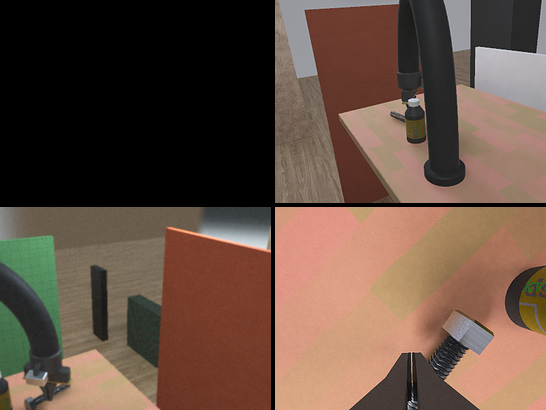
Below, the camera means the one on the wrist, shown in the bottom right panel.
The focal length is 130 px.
The spot at (533, 389) — depth (cm)?
=> 13 centimetres
The bolt seen at (453, 347) — depth (cm)?
=> 10 centimetres
The spot at (375, 237) — depth (cm)?
=> 10 centimetres
The spot at (296, 229) — depth (cm)?
=> 10 centimetres
The spot at (280, 232) — depth (cm)?
=> 10 centimetres
